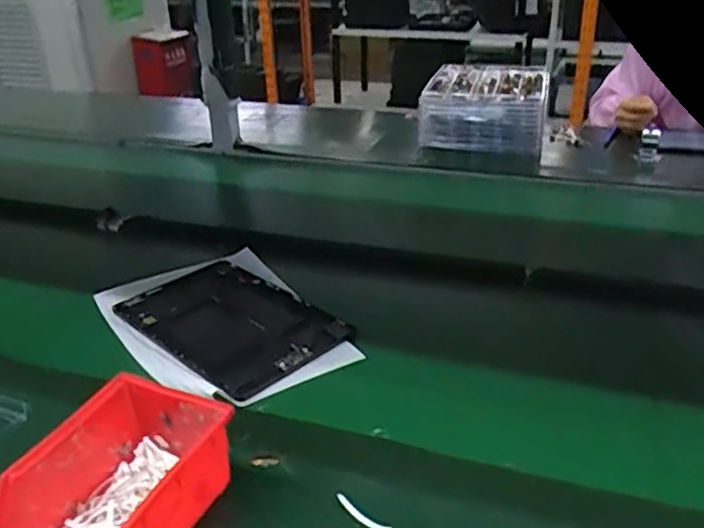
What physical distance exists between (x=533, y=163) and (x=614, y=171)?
0.155m

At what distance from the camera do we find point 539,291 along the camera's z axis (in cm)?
80.9

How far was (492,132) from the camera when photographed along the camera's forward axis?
4.345ft

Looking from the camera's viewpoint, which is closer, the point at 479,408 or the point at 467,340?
the point at 479,408

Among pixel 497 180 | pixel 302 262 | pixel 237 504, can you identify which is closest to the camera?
pixel 237 504

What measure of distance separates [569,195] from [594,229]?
93 mm

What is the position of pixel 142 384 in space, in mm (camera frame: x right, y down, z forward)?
(-164, 94, 524)

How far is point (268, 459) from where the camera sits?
1.761ft

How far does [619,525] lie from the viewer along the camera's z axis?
0.457 meters

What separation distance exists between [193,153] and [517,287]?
2.652ft

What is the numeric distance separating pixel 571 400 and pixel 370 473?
221mm

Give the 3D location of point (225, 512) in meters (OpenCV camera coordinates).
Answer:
(-0.093, 0.183, 0.496)

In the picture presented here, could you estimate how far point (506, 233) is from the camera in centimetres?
123.7

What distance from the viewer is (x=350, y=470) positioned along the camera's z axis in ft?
1.733

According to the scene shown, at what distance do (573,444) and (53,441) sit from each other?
17.11 inches

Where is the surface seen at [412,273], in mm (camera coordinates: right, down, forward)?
(78, 13, 860)

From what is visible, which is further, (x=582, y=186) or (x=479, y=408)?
(x=582, y=186)

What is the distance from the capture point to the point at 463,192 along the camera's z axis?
3.974 ft

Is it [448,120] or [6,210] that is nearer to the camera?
[6,210]

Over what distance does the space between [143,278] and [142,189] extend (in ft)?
1.877

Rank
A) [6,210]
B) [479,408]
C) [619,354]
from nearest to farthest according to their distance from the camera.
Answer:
[479,408], [619,354], [6,210]

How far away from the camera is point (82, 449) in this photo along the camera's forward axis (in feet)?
1.614

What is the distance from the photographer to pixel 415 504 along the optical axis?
49.3 cm
